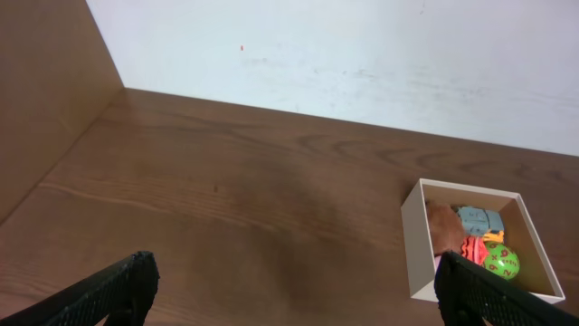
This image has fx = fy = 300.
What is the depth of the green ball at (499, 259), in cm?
46.4
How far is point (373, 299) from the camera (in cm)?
50.0
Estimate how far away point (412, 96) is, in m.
0.701
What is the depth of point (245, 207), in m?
0.600
